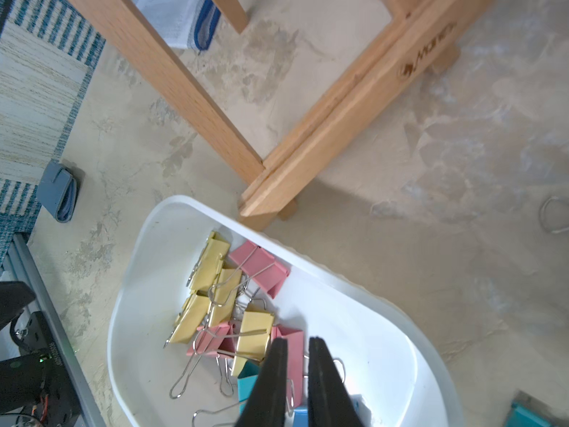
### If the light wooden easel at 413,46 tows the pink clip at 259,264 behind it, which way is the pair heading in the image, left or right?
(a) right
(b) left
a

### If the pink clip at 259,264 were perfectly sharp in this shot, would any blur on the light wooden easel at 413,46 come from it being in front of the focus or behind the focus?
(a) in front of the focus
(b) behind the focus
a

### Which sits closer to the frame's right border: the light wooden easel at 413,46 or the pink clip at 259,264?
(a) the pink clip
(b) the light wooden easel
b

